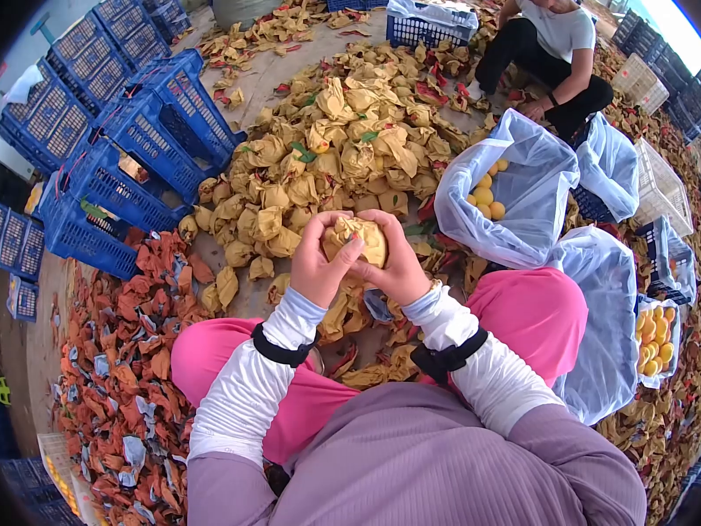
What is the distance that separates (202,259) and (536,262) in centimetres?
103.4

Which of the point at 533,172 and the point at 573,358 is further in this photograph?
the point at 533,172

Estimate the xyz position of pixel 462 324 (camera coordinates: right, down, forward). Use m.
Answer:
(0.146, 0.079, 0.324)

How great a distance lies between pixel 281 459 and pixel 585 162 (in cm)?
116.8

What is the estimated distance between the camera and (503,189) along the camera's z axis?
0.803m

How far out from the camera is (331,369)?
721 millimetres

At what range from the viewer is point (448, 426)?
0.947ft

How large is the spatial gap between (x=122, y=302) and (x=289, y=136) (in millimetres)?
836

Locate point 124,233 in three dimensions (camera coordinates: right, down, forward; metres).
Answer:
(-0.977, -0.134, 0.850)

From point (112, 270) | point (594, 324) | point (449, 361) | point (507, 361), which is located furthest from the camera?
point (112, 270)

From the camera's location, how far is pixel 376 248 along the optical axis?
0.325 metres

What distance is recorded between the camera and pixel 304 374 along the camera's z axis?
18.04 inches

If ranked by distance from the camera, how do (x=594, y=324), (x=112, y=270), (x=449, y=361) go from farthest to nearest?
(x=112, y=270) → (x=594, y=324) → (x=449, y=361)

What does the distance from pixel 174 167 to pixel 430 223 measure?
0.897 metres

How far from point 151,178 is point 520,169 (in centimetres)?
153.5

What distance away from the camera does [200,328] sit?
35.3 cm

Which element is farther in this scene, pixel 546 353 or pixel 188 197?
pixel 188 197

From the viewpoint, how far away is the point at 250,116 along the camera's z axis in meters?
1.044

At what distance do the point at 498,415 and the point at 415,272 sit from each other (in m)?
0.229

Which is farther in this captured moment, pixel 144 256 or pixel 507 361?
pixel 144 256

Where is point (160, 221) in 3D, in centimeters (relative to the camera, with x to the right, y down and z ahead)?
(-69.9, -15.8, 80.0)

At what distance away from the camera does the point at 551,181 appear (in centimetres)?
65.8

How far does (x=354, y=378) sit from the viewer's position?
0.693 m
